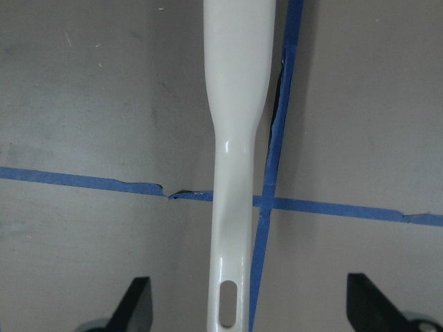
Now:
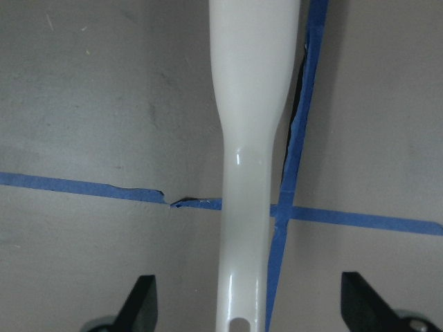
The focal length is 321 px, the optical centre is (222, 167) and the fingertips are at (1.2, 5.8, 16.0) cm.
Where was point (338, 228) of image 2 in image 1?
[314, 216]
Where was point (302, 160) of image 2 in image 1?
[282, 157]
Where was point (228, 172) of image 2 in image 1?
[219, 163]
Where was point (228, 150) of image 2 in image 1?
[218, 145]
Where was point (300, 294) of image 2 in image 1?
[282, 277]
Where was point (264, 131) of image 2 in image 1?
[247, 129]
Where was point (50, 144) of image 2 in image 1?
[64, 144]
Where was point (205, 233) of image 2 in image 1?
[199, 222]
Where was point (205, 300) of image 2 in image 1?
[198, 284]
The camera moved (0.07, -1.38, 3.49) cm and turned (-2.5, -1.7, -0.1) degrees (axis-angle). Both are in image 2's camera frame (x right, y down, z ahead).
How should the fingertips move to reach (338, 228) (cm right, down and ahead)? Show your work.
Match in image 1: (314, 216)
Lens distortion: small
Without the rotation = (314, 216) rotated by (2.5, 1.7, 0.1) degrees = (324, 202)
Disparity in y = 202 − 228 = -26 px
Pixels from centre = 202 − 167 = 35 px
Depth = (focal length × move down − pixels from centre × move ahead) / disparity = (321 × (-1.38) − 35 × 3.49) / (-26) = (-442.98 − 122.15) / (-26) = -565.13 / (-26) = 21.7 cm
Right of the camera = (x − centre x) × depth / focal length = (338 − 222) × 21.7 / 321 = 7.8 cm
Down from the camera = (y − centre y) × depth / focal length = (228 − 167) × 21.7 / 321 = 4.1 cm
From the fingertips = (right, down, depth) − fingertips = (7.8, 4.1, 21.7) − (1.2, 5.8, 16.0) = (6.6, -1.7, 5.7) cm
Would the fingertips close on that exact spot? no
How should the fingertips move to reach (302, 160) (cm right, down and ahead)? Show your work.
Match in image 1: (282, 157)
Lens distortion: small
Without the rotation = (282, 157) rotated by (2.5, 1.7, 0.1) degrees = (292, 143)
Disparity in y = 143 − 160 = -17 px
Pixels from centre = 143 − 167 = -24 px
Depth = (focal length × move down − pixels from centre × move ahead) / disparity = (321 × (-1.38) − (-24) × 3.49) / (-17) = (-442.98 − (-83.76)) / (-17) = -359.22 / (-17) = 21.1 cm
Right of the camera = (x − centre x) × depth / focal length = (302 − 222) × 21.1 / 321 = 5.3 cm
Down from the camera = (y − centre y) × depth / focal length = (160 − 167) × 21.1 / 321 = -0.5 cm
From the fingertips = (right, down, depth) − fingertips = (5.3, -0.5, 21.1) − (1.2, 5.8, 16.0) = (4.1, -6.3, 5.1) cm
Would the fingertips close on that exact spot? no
